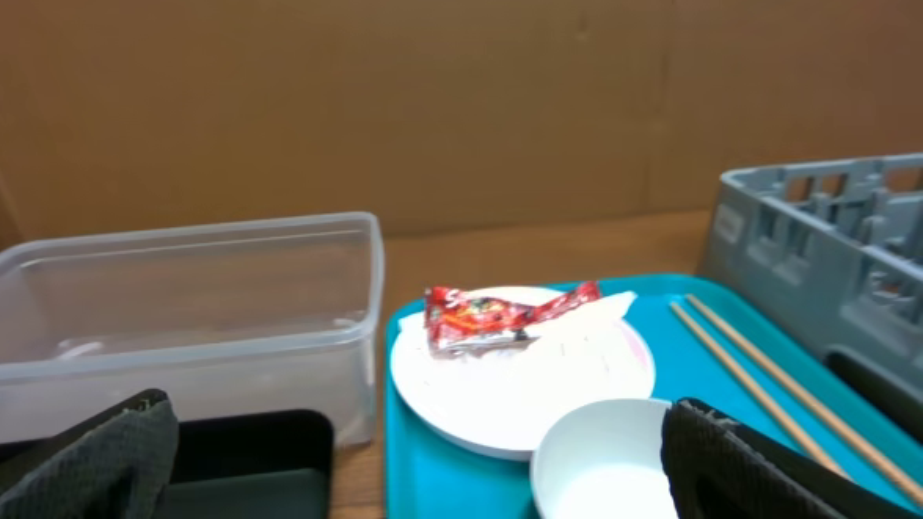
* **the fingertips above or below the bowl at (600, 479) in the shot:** above
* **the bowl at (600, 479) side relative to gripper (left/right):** right
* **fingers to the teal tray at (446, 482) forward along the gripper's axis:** 13.8cm
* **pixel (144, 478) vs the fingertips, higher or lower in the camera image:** lower
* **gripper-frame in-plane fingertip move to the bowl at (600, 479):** right by 10.0cm, down by 17.4cm
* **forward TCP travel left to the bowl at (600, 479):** 12.5cm
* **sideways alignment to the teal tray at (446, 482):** right by 1.5cm
